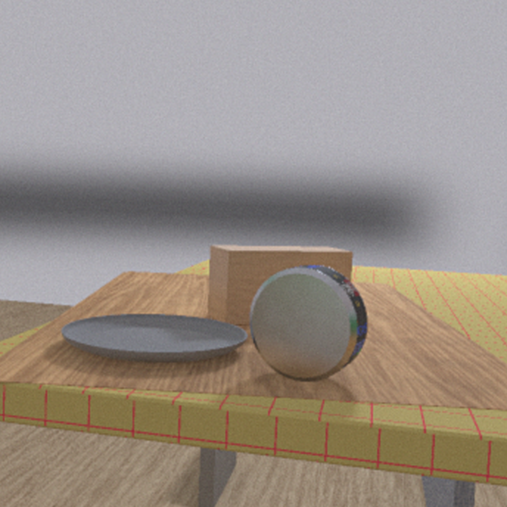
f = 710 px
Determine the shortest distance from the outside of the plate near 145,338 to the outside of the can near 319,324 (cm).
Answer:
2.7 cm
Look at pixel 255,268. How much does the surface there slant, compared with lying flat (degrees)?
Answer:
90°
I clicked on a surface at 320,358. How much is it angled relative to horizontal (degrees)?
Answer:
90°
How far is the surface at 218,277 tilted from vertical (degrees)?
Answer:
0°
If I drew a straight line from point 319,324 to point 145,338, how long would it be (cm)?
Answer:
18.6 cm
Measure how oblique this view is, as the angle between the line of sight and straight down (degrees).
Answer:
85°
